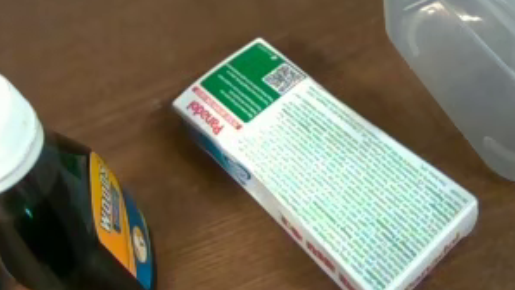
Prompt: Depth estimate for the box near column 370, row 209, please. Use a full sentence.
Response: The box near column 370, row 209 appears at a camera distance of 20 centimeters.

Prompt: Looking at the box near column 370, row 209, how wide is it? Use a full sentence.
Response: To grasp the box near column 370, row 209, the gripper must open about 5 centimeters.

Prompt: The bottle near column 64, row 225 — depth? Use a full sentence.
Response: The bottle near column 64, row 225 has a depth from the camera of 16 centimeters.

